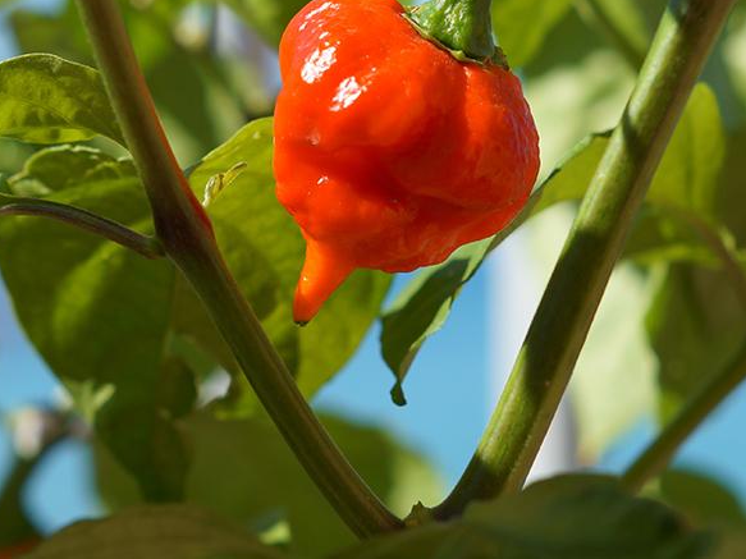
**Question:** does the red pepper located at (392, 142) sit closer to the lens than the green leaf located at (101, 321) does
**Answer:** Yes

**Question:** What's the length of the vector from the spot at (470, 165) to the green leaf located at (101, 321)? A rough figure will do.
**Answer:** The distance is about 90 mm.

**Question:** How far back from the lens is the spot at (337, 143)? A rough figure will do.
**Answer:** 293 mm, roughly.

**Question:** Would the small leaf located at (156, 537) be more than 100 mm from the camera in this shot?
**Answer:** Yes

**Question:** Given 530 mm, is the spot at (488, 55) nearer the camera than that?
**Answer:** Yes

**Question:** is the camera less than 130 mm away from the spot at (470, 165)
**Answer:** No

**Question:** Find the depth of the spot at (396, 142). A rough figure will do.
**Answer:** Looks like 292 mm.

